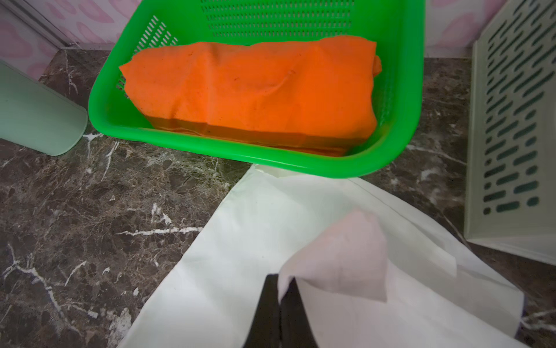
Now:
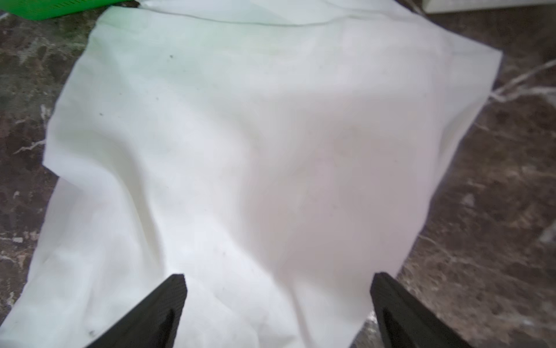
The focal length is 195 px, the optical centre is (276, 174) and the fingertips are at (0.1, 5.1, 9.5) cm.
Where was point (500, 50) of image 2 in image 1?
[523, 290]
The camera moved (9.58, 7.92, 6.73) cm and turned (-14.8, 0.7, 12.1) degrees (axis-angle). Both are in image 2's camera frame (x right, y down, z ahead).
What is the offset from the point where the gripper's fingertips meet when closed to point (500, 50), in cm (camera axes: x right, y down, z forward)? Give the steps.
In image 1: (523, 290)
Lens distortion: small, but non-square pixels can throw off triangulation
Estimated depth ≈ 13.2 cm
Right of the camera ≈ 15.3 cm
Down from the camera ≈ -7.9 cm
Offset = (right, down, depth) − fingertips = (15.3, -7.9, 13.2) − (0.1, 5.1, 9.5) = (15.2, -13.0, 3.7) cm
Is that point where the fingertips would close? no
